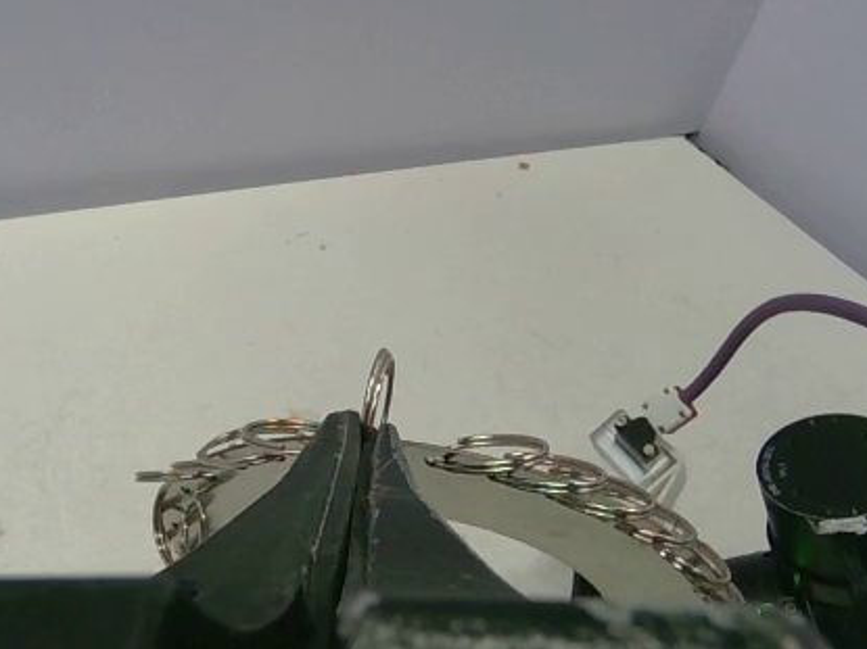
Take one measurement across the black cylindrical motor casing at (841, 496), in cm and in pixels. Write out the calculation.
Real span ≈ 7.2 cm
Opposite edges: (825, 416), (860, 588)
Span in the image = sqrt((860 - 825)^2 + (588 - 416)^2) = 176 px
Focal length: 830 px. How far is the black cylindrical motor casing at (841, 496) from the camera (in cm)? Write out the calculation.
Depth = focal length * real span / span in the image = 830 * 7.2 / 176 = 34.0 cm
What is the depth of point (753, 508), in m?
0.57
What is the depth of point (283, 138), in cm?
72.4
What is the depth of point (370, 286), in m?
0.66
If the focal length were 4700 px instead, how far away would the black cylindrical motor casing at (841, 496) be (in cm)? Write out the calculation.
Depth = focal length * real span / span in the image = 4700 * 7.2 / 176 = 192.3 cm
